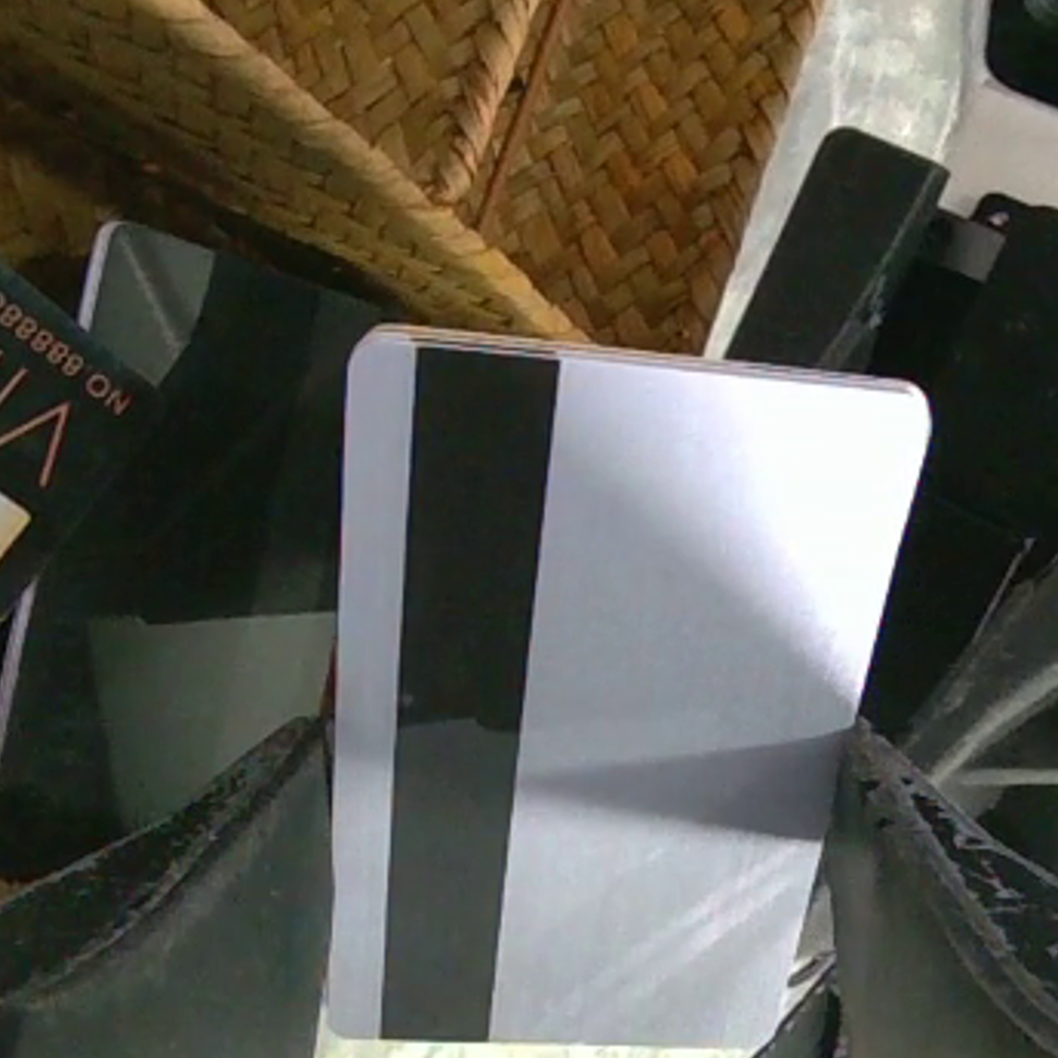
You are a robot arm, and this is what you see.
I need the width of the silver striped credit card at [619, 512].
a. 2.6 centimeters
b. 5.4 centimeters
b

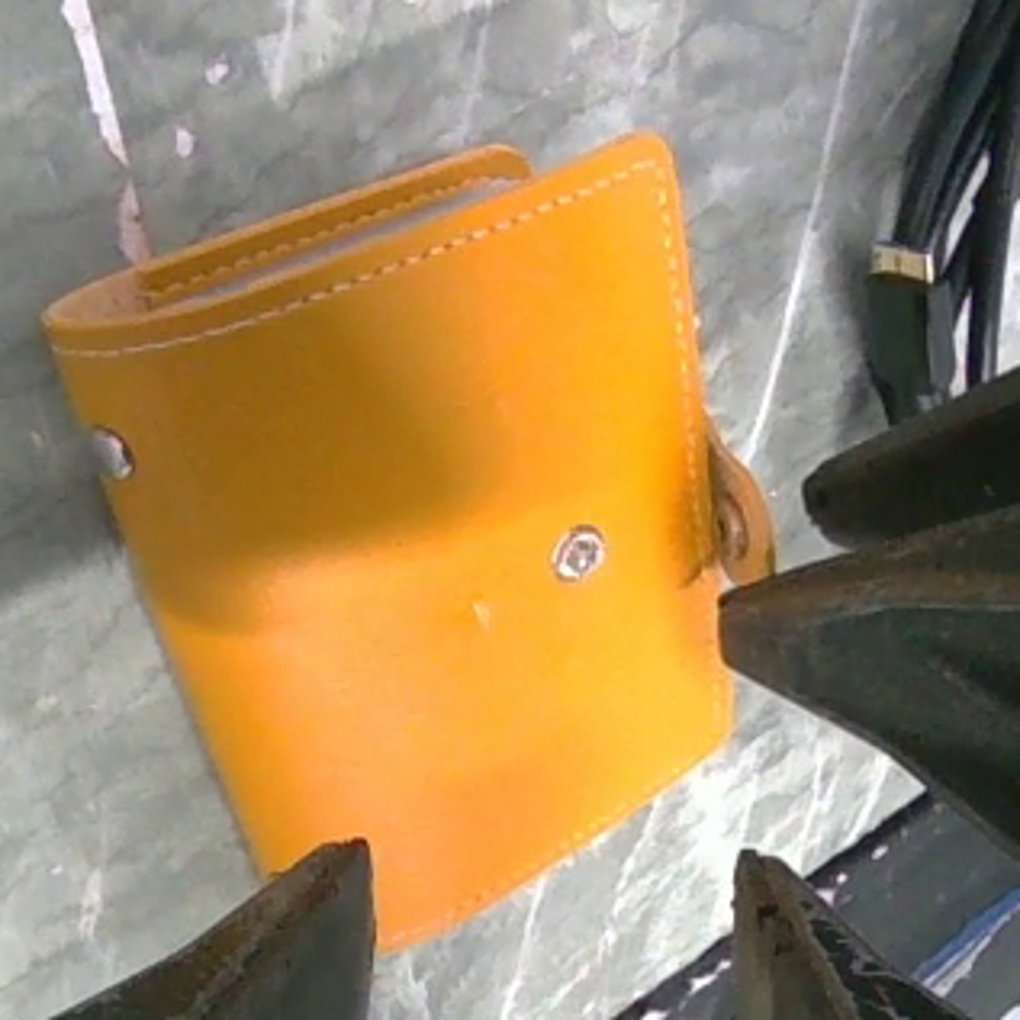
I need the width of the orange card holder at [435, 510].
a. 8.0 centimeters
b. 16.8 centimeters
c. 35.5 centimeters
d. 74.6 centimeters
a

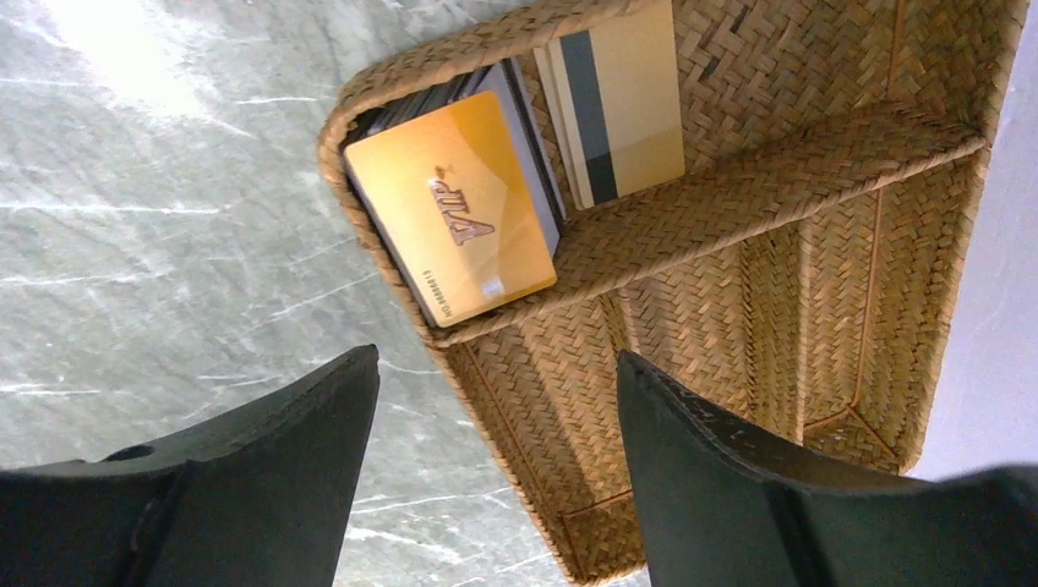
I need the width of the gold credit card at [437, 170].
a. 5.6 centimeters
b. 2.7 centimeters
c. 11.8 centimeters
a

